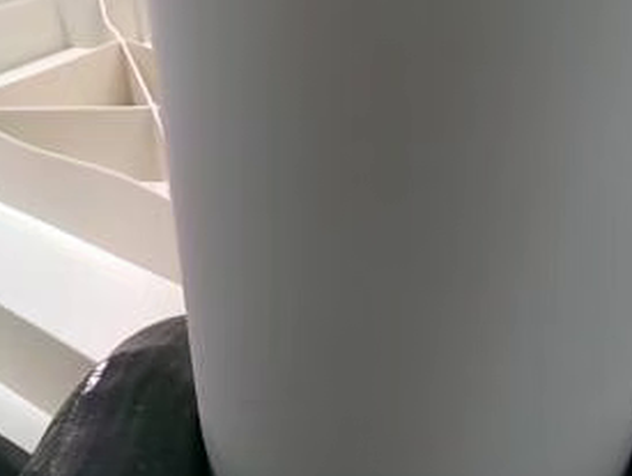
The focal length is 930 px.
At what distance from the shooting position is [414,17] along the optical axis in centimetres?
5.1

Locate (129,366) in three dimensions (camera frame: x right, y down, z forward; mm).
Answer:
(-15, 10, 73)

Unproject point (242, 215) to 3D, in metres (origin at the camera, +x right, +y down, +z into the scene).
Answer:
(-0.005, -0.001, 0.057)

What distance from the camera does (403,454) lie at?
59 millimetres

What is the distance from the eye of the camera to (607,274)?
57 millimetres

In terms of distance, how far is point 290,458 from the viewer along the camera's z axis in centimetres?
6.2

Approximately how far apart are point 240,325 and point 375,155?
15 millimetres

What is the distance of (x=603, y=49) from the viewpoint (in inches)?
2.05

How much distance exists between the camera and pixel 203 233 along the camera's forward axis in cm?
6.1

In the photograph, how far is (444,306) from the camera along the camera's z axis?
0.06 metres

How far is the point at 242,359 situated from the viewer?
6.1 centimetres

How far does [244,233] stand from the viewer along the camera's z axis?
0.190 feet

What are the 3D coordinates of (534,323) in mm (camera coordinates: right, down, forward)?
(13, 5, 56)

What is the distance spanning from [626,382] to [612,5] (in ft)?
0.08

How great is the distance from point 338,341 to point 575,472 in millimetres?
20

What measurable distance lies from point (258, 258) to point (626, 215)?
2.2 cm

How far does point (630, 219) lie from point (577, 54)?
1.1cm
